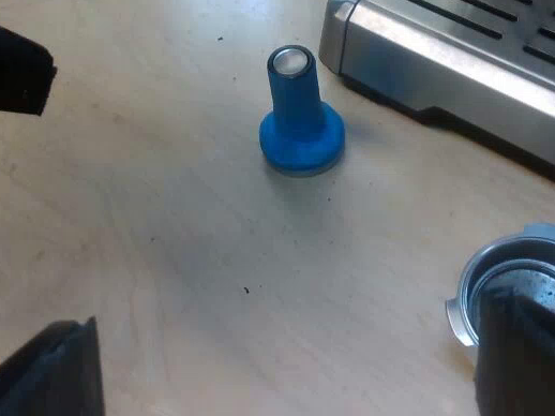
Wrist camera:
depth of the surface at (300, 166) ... 37.6 cm
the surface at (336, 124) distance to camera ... 38.2 cm
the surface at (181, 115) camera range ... 42.4 cm
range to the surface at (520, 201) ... 36.0 cm
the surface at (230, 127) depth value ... 41.3 cm
